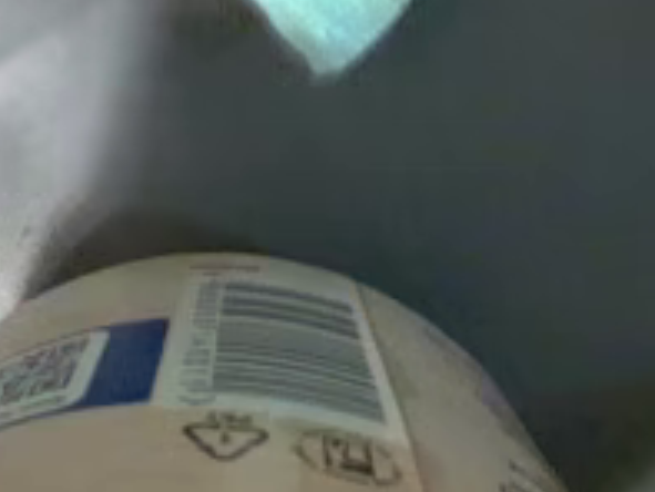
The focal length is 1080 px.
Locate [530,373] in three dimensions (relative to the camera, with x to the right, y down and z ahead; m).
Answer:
(0.020, 0.014, 0.115)

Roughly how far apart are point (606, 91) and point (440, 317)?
2.7 cm

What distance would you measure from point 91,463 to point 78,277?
50 mm

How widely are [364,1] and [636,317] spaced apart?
0.05m

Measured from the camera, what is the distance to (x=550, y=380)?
115mm

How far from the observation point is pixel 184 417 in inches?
2.78

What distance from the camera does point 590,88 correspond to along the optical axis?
10.7cm

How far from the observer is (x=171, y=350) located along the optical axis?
0.08 m

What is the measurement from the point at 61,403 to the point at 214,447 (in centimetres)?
1.5

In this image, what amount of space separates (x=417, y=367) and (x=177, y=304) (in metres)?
0.02

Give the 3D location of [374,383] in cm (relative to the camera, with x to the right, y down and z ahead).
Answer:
(0.3, 1.0, 8.2)

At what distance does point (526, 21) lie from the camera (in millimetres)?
105

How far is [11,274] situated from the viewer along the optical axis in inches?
4.46

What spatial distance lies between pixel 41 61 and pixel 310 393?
5.0cm

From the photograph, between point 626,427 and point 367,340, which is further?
point 626,427

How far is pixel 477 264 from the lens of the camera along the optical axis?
4.41 inches

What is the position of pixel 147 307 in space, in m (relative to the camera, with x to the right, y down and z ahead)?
(-0.016, 0.005, 0.094)

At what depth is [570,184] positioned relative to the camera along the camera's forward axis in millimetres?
109

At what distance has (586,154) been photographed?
108 millimetres

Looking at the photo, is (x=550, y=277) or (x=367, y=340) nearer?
(x=367, y=340)
